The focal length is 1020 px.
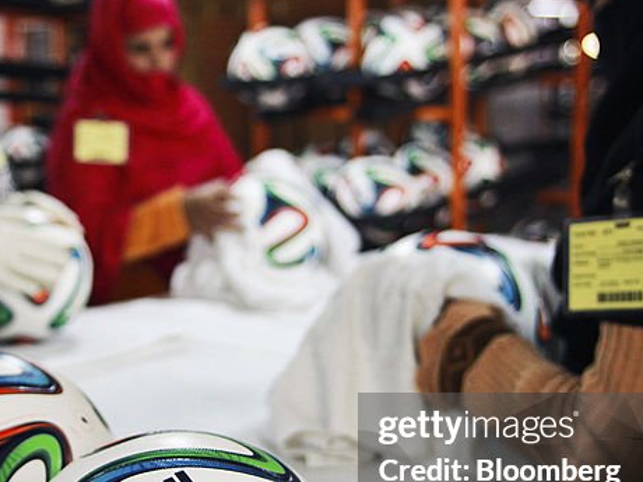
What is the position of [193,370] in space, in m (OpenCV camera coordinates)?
(-0.22, 0.22, 1.72)

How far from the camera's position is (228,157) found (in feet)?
10.2

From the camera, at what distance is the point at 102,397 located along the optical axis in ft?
5.07

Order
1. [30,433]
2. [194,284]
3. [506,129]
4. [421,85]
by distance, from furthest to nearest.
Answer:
[506,129] > [421,85] > [194,284] > [30,433]

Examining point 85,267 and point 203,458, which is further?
point 85,267

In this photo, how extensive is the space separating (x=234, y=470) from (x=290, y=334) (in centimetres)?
122

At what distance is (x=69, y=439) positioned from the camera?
3.25ft

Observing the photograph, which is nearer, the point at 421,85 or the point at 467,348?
the point at 467,348

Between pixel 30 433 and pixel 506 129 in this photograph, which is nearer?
pixel 30 433

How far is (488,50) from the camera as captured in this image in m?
4.54

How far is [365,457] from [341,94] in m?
3.63

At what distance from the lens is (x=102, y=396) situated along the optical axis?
1.55 meters

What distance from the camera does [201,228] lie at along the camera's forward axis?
2.36 m

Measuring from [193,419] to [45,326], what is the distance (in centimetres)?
52

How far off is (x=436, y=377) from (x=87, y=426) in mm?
436

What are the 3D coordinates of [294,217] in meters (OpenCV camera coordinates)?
(-0.06, -0.05, 2.32)

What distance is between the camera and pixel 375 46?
4408 millimetres

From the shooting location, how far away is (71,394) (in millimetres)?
1058

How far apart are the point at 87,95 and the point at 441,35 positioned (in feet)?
6.58

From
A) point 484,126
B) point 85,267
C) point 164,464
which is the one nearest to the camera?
point 164,464

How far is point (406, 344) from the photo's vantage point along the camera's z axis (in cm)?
132

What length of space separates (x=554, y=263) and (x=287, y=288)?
1.00m

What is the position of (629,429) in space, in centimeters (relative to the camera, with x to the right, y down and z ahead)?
(30, 19, 105)
